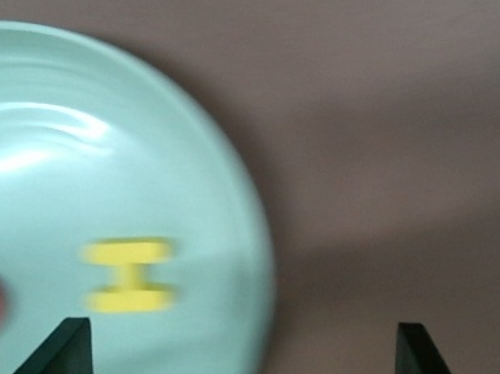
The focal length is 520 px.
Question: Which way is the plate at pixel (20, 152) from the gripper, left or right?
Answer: left

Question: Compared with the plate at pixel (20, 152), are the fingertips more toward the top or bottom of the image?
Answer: bottom

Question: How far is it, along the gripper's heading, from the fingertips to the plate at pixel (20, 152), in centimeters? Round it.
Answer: ~6 cm

